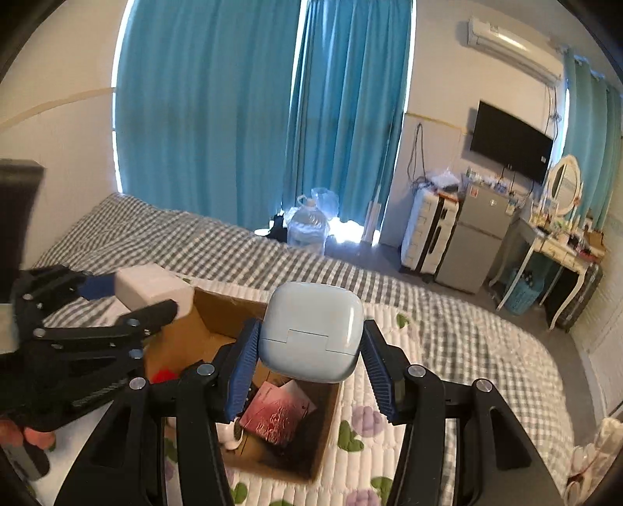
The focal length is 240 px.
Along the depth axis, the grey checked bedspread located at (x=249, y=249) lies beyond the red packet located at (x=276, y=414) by 27.8cm.
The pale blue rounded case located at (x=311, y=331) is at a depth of 10.2cm.
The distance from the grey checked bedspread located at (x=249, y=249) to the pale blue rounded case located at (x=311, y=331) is 44.5cm.
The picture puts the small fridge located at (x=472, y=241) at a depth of 137.4cm.
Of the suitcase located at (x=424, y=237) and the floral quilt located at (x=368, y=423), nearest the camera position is the floral quilt.
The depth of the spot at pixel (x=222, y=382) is 7.0cm.
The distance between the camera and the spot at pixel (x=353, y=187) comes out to 200.7cm.
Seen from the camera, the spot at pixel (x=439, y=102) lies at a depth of 132.7cm.
